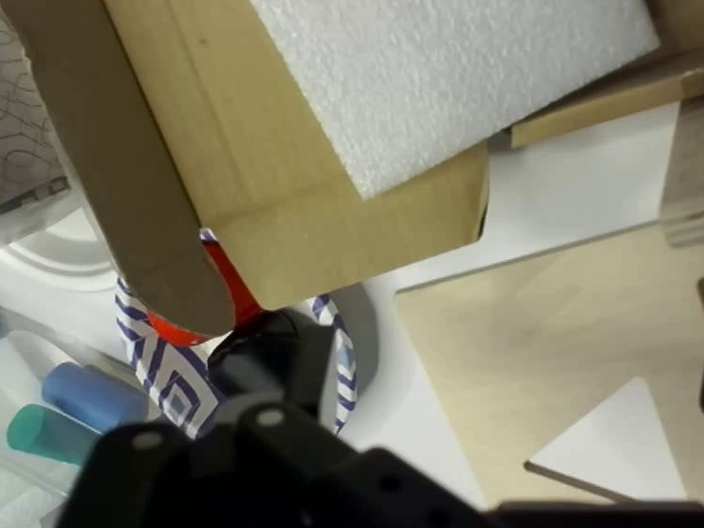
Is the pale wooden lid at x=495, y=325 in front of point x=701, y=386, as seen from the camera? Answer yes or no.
No.
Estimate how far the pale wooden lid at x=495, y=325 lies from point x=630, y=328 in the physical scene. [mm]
35 millimetres.
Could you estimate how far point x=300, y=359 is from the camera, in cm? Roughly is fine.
14 centimetres.
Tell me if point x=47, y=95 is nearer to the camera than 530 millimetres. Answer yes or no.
Yes.
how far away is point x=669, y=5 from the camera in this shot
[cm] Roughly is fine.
25 centimetres.
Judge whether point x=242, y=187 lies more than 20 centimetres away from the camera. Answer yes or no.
Yes.
